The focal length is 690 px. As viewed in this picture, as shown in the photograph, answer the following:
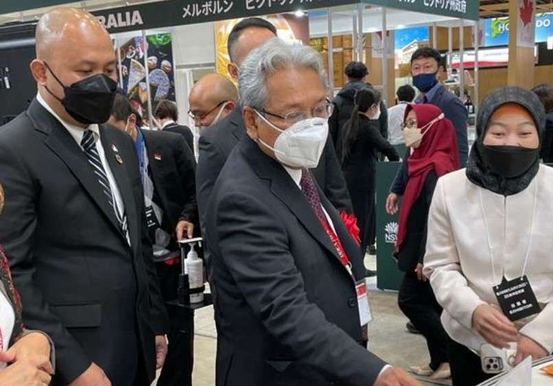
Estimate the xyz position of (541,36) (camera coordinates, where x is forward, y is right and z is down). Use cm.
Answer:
(1721, 660, -390)

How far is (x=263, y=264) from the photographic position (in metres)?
1.52

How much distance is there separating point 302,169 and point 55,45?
0.77 m

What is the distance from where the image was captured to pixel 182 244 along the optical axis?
2659 mm

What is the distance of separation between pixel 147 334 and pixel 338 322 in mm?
638

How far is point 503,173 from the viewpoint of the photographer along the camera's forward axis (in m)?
1.99

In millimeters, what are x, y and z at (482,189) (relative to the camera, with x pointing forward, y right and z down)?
(2043, 611, -11)

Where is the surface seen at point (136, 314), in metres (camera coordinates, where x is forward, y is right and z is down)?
(1.97, -0.40, 0.35)

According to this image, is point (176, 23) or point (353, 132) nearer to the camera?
point (176, 23)

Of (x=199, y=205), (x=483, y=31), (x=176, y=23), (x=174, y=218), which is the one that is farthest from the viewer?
(x=483, y=31)

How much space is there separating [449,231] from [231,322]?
0.79 meters

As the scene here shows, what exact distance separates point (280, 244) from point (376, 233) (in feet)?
13.4

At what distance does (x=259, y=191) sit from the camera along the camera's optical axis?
1594 mm

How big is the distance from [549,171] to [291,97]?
88 centimetres

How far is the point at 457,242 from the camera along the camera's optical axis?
2073 mm

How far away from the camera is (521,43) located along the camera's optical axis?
10733mm

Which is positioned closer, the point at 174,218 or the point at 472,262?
the point at 472,262

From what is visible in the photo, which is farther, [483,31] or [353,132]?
[483,31]

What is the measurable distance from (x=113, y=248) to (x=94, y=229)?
0.25 feet

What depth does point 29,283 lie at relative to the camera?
5.76 feet

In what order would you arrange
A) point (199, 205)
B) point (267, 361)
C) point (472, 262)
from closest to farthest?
point (267, 361) → point (472, 262) → point (199, 205)

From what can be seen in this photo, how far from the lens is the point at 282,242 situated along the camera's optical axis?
156cm

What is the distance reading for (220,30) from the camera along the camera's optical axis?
6.34 metres
